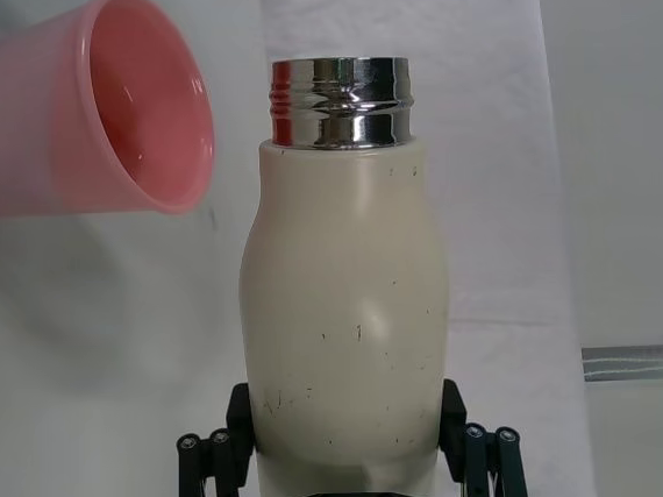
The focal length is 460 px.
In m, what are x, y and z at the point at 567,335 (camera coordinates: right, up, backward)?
(0.257, -0.095, -0.500)

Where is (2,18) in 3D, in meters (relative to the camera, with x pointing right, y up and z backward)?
(-0.140, 0.098, -0.192)

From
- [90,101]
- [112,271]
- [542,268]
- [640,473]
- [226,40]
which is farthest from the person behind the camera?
[640,473]

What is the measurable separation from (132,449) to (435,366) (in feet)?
0.578

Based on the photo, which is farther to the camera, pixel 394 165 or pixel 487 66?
pixel 487 66

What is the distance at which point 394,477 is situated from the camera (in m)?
0.145

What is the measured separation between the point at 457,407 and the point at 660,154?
2.379 feet

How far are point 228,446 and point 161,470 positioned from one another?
139 mm

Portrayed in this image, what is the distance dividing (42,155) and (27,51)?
0.087 feet

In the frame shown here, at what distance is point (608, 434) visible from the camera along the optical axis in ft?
2.320

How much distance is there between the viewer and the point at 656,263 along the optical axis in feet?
2.263

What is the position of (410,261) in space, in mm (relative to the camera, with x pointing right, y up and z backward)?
(21, -3, -124)

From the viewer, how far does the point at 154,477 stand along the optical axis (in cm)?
24.7

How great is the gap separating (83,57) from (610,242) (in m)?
0.770

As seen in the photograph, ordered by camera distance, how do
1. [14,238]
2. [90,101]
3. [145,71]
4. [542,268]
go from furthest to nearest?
[542,268] > [14,238] > [145,71] > [90,101]

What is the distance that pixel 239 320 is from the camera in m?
0.370

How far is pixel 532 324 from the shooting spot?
50.5 centimetres

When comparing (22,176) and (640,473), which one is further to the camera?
(640,473)

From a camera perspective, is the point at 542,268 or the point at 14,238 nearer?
the point at 14,238

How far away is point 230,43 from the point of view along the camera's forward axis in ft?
1.397

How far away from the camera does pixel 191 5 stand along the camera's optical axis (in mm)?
357

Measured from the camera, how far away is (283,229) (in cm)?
12.4

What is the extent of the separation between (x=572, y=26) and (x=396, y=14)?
1.153ft
